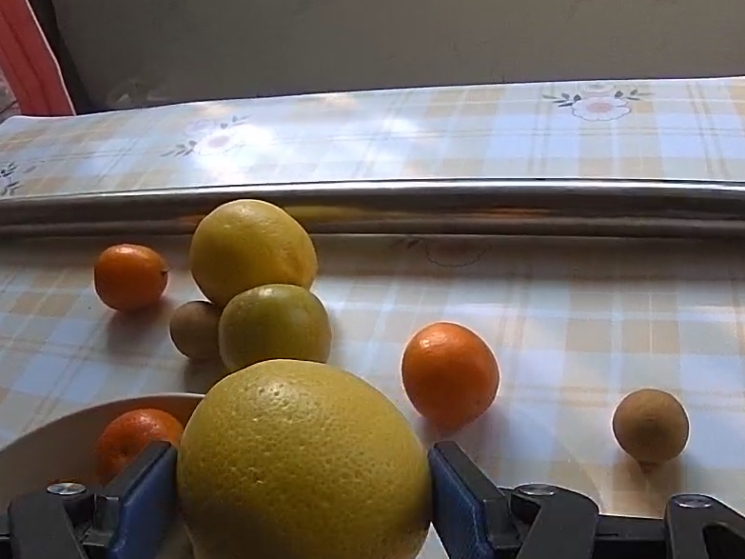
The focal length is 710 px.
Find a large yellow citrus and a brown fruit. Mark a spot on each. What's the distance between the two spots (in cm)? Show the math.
Large yellow citrus: at (302, 487), depth: about 11.5 cm
Brown fruit: at (650, 425), depth: about 21.8 cm
Difference across the image: about 11.9 cm
Depth difference = 21.8 - 11.5 = 10.3 cm
Distance = sqrt(difference across the image^2 + depth difference^2) = sqrt(11.9^2 + 10.3^2) = 15.7 cm
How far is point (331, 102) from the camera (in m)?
0.524
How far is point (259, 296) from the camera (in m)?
0.288
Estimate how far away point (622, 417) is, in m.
0.226
